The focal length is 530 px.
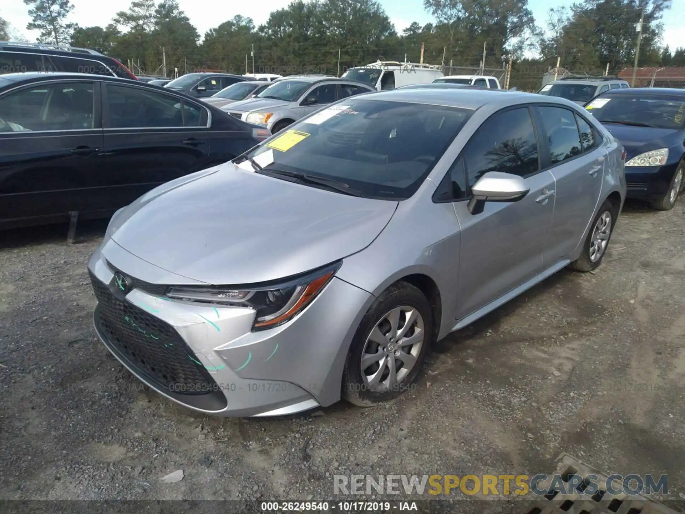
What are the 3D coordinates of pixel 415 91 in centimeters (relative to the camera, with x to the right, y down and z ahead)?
(53, -120, 387)

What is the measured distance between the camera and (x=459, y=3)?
6112 centimetres

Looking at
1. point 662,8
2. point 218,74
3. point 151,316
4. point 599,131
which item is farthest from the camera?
point 662,8

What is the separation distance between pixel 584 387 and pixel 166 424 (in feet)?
7.92

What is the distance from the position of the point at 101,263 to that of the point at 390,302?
1508mm

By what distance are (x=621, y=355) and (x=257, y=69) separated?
56.2 metres

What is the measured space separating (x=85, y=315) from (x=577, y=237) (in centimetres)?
382

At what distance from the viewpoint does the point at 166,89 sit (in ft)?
18.3

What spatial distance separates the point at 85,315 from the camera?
372cm

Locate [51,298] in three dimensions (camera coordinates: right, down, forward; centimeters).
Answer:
(-217, 31, 395)

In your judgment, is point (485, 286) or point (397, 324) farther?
point (485, 286)

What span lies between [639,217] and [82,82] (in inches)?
268

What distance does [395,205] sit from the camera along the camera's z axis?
110 inches

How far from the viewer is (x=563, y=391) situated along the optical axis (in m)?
3.16

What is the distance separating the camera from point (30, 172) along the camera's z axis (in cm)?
462

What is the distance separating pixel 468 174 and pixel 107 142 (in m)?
3.55

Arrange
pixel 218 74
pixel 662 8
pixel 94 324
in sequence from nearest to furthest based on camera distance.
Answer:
pixel 94 324 → pixel 218 74 → pixel 662 8

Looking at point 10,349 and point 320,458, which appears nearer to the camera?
point 320,458

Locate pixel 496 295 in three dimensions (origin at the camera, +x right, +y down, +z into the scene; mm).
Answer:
(1020, 256, 3521)

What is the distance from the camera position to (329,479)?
2.42m

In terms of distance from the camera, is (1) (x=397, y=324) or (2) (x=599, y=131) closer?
(1) (x=397, y=324)

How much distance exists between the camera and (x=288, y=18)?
60.9 m

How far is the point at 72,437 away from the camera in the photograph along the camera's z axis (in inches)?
101
